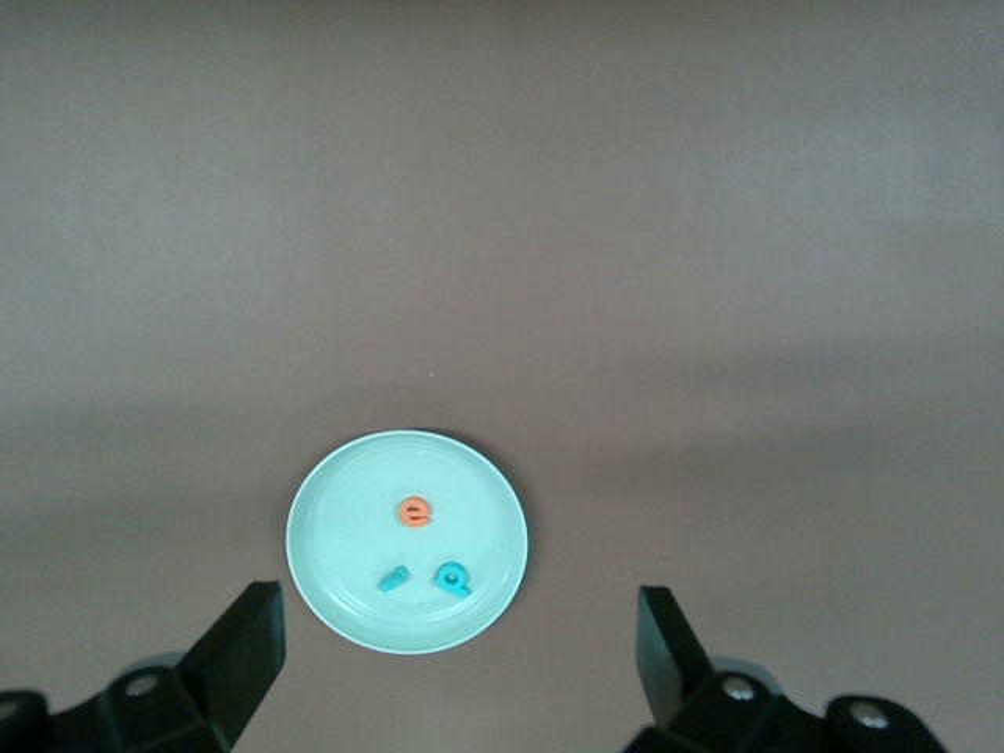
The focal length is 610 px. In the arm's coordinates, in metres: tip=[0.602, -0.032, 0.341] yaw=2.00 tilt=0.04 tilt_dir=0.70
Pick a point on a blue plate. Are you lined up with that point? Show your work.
Blue plate: pixel (405, 576)
Going straight down, the gripper lands at: (484, 390)
Offset right in the picture ≈ -0.070 m
Offset up in the picture ≈ -0.159 m
Picture right, in the arm's axes = (cos(yaw), sin(yaw)) = (cos(2.00), sin(2.00)) = (-0.416, 0.909)
Picture up, in the arm's axes = (-sin(yaw), cos(yaw)) = (-0.909, -0.416)
Move = offset right × picture right + offset up × picture up = -0.070 × (-0.416, 0.909) + (-0.159) × (-0.909, -0.416) = (0.174, 0.003) m
Goal = tip + move = (0.602, -0.032) + (0.174, 0.003) = (0.776, -0.029) m
Distance to move = √(0.174² + 0.003²) = 0.174 m
Lined up (within 0.02 m)? 0.174 ≥ 0.02, so no
